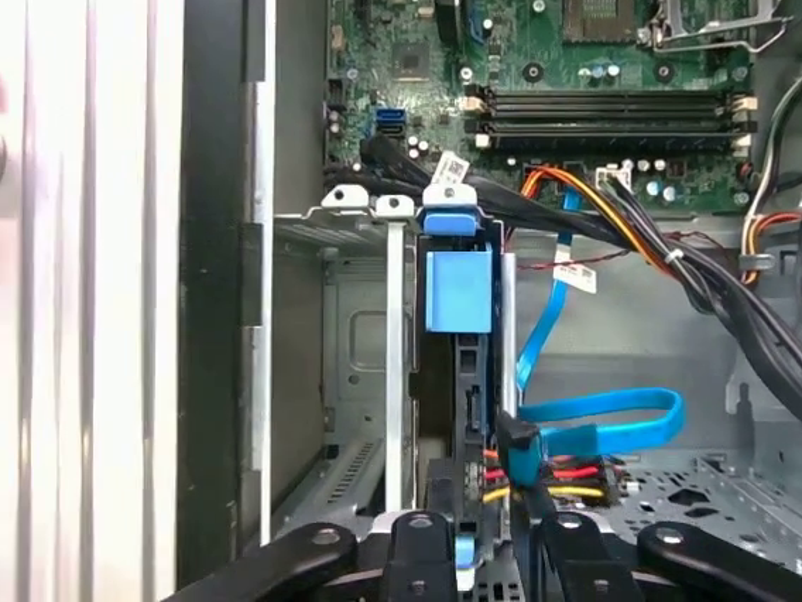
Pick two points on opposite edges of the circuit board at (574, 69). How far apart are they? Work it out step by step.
True span ≈ 24.2 cm
Opposite edges: (329, 69), (750, 69)
Apparent span = 750 - 329 = 421 px
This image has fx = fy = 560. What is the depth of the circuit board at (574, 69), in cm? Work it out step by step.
Depth = focal length * true span / apparent span = 560 * 24.2 / 421 = 32.2 cm
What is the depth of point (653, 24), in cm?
32.0
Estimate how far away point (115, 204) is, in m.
0.352
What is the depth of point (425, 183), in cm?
26.0
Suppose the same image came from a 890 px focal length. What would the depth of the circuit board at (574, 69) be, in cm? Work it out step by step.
Depth = focal length * true span / apparent span = 890 * 24.2 / 421 = 51.2 cm
